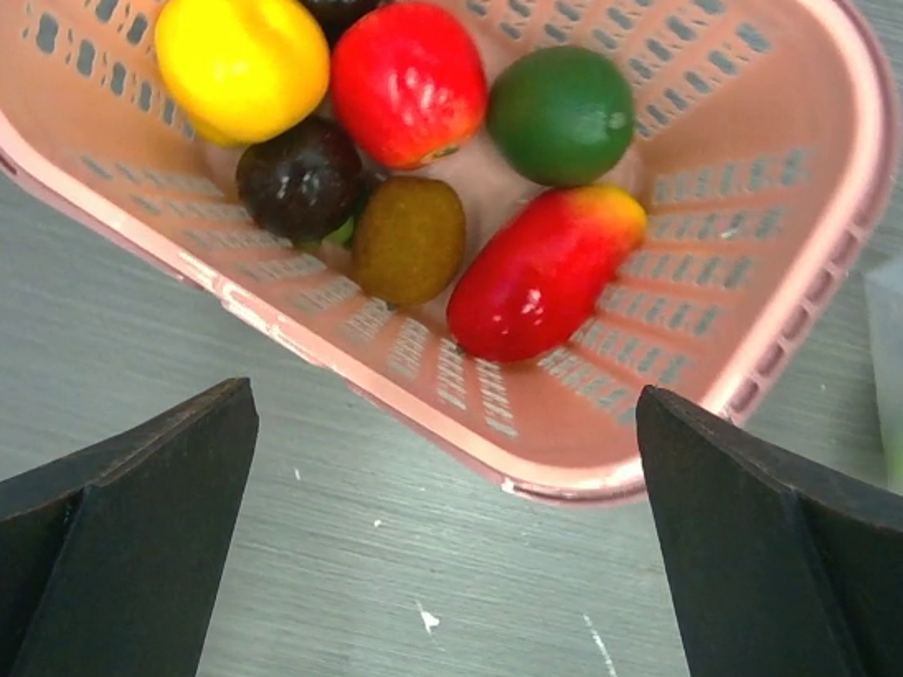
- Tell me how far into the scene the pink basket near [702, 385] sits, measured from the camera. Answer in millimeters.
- About 221 millimeters.
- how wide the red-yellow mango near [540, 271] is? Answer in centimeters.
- About 6.3 centimeters.
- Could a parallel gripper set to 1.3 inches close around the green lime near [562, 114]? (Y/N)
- N.
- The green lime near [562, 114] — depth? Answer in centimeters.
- About 29.5 centimeters.
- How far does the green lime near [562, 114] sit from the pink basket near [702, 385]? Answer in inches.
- About 5.6 inches.
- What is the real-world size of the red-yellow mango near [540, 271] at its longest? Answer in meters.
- About 0.111 meters.
